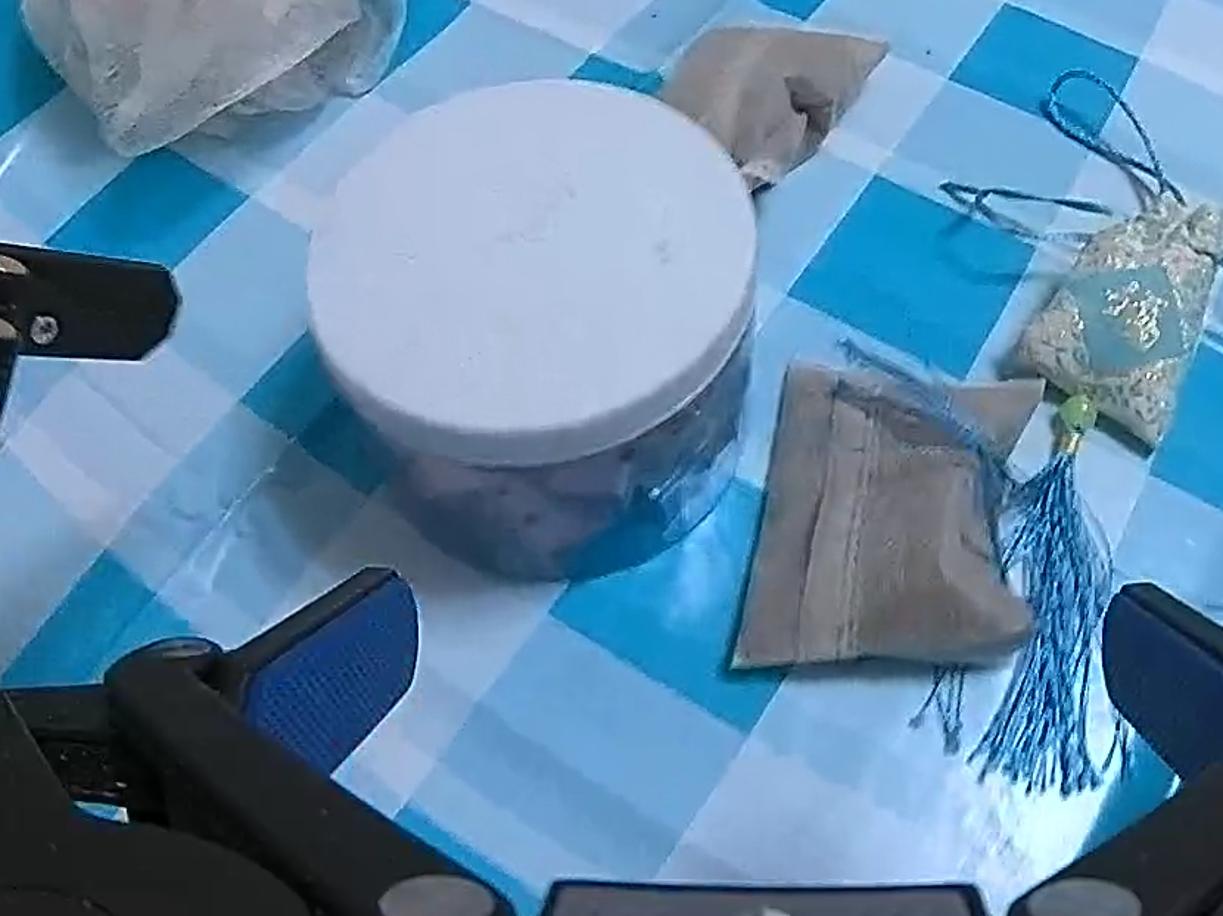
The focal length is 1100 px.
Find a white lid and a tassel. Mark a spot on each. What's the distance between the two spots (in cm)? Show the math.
White lid: pixel (535, 271), depth ≈ 21.7 cm
Tassel: pixel (1035, 742), depth ≈ 23.2 cm
Gap across the image ≈ 15.0 cm
Depth gap = 23.2 - 21.7 = 1.5 cm
Distance = √(gap across the image² + depth gap²) = √(15.0² + 1.5²) = 15.1 cm
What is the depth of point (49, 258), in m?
0.152
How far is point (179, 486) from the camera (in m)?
0.257
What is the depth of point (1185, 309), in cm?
28.4
